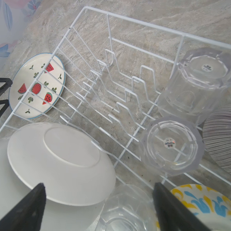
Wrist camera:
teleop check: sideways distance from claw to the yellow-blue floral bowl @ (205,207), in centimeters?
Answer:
13.8 cm right
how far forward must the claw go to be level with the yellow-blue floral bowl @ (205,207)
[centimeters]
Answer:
3.7 cm
